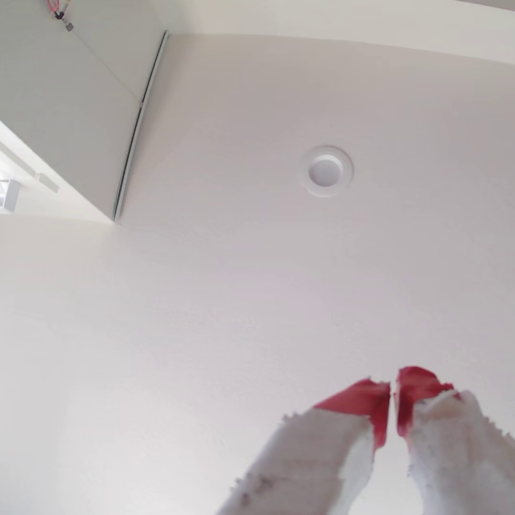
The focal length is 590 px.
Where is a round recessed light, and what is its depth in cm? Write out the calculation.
Location: (326, 170)
Edges: (299, 171), (352, 171)
Span in the image = 352 - 299 = 53 px
Actual span: about 12.2 cm
Distance from the camera = focal length * actual span / span in the image = 590 * 12.2 / 53 = 135.8 cm
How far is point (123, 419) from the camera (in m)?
1.253
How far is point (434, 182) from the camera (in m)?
1.319
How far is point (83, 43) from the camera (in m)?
1.034
